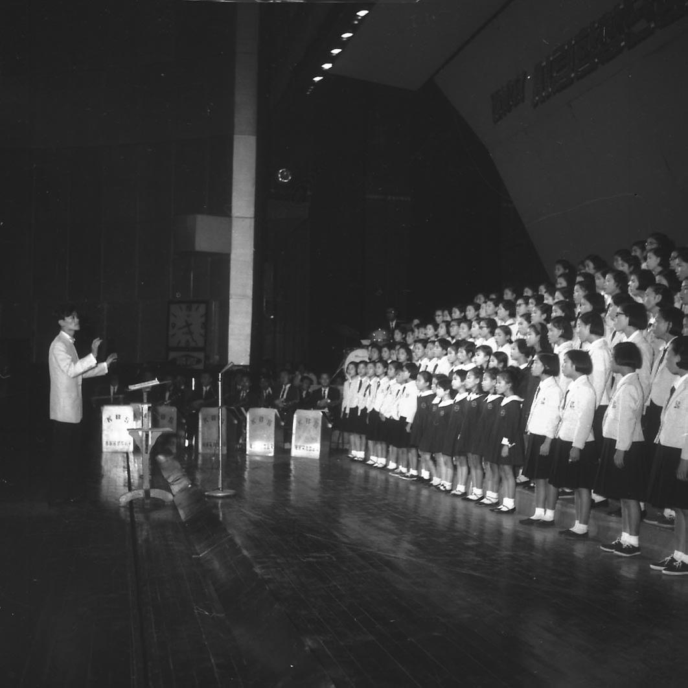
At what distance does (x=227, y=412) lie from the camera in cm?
1304

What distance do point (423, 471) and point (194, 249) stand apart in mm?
8322

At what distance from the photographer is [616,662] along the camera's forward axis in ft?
11.6

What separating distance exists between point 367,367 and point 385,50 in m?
5.62

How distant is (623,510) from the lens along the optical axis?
568 cm

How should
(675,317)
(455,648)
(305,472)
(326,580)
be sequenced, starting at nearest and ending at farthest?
(455,648)
(326,580)
(675,317)
(305,472)

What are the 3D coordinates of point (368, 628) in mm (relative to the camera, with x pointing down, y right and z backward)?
(1379, 118, -4016)

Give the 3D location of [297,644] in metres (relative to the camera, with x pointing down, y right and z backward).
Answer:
(1.40, -0.22, -3.86)

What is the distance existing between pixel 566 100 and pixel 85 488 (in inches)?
305

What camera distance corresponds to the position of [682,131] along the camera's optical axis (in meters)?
9.27

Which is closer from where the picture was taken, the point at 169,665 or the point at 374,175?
the point at 169,665

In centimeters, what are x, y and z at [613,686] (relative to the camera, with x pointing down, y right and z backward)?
(136, 107, -328)

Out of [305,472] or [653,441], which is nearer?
[653,441]

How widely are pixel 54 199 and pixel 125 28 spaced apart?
3.88 meters

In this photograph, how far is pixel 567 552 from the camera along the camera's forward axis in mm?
5711

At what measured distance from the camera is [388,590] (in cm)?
471

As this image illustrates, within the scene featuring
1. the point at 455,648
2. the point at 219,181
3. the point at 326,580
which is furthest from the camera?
the point at 219,181

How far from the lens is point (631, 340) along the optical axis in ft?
20.4

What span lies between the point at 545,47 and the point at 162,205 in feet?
29.3

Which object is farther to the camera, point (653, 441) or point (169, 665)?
point (653, 441)

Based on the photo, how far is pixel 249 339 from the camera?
16562 millimetres

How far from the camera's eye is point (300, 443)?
1191cm

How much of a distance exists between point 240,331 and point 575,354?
10.9 meters
